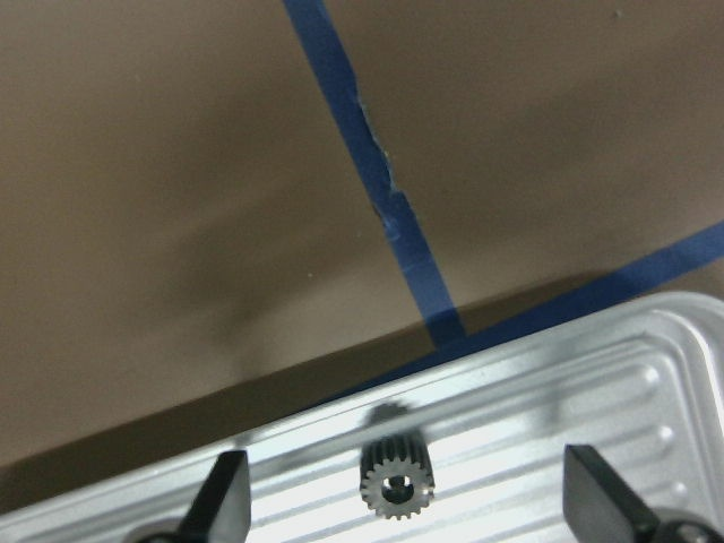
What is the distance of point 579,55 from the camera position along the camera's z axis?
5.63 inches

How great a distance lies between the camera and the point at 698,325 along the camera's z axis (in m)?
0.150

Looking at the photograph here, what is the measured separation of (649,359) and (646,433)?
2.4 centimetres

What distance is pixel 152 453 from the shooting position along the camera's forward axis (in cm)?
16.3

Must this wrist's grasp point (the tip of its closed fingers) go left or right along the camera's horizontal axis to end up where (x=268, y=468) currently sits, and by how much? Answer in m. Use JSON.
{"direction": "left", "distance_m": 0.041}

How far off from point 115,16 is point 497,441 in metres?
0.163

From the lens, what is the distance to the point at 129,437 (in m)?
0.162

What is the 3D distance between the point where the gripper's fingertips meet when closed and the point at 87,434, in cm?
9.7

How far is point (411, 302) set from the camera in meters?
0.154

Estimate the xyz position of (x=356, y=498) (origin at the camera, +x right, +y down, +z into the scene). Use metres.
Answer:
(-0.002, 0.070, 0.162)

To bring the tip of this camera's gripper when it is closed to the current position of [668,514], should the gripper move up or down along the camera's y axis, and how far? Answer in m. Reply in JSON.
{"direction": "down", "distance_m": 0.018}

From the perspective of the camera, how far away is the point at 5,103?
14.6 cm

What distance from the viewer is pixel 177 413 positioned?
160mm

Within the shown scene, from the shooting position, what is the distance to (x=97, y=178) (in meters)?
0.149

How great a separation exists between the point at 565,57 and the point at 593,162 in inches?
1.17

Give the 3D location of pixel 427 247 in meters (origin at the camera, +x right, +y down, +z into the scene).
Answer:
(0.018, -0.007, 0.152)

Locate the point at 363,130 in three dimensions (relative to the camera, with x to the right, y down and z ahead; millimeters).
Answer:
(0, -39, 147)

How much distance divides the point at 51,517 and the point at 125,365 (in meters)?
0.052

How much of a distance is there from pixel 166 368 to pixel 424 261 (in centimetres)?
8.3

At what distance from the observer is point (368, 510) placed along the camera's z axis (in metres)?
0.163

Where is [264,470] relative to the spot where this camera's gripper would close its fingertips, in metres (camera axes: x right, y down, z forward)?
(-0.042, 0.003, 0.000)

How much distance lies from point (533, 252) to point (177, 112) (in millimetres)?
108
